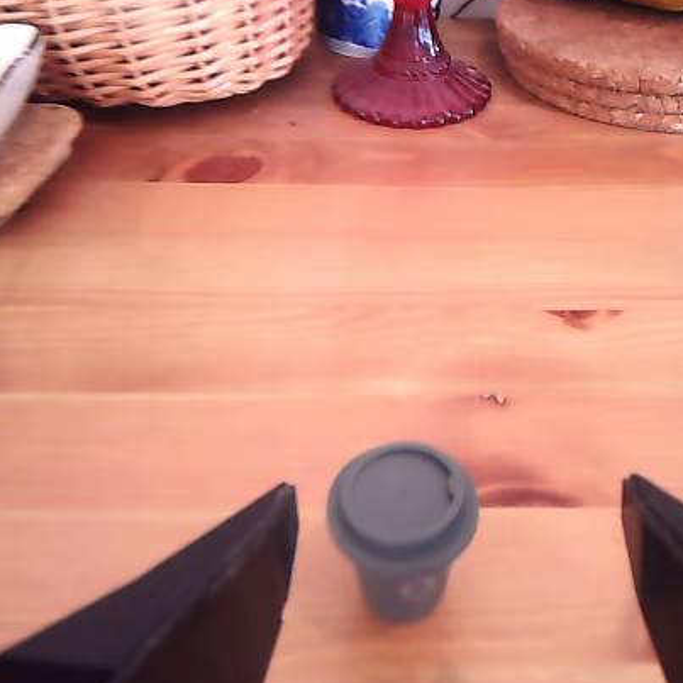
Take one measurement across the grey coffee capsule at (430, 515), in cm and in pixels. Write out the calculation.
Actual size ~ 3.4 cm
Opposite edges: (349, 558), (477, 492)
Size in pixels = sqrt((477 - 349)**2 + (558 - 492)**2) = 144 px
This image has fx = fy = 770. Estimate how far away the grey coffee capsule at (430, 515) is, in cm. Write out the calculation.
Depth = focal length * actual size / size in pixels = 770 * 3.4 / 144 = 18.2 cm
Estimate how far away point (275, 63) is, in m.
0.411
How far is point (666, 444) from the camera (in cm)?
24.8
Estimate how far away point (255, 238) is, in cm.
33.0
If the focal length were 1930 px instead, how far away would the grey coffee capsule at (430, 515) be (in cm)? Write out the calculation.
Depth = focal length * actual size / size in pixels = 1930 * 3.4 / 144 = 45.6 cm
